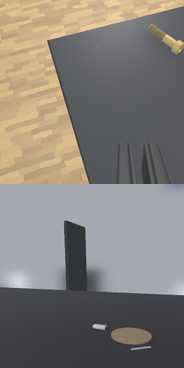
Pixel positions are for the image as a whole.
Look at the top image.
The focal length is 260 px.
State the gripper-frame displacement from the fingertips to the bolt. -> right: 5.1cm, then up: 0.4cm, then forward: 18.1cm
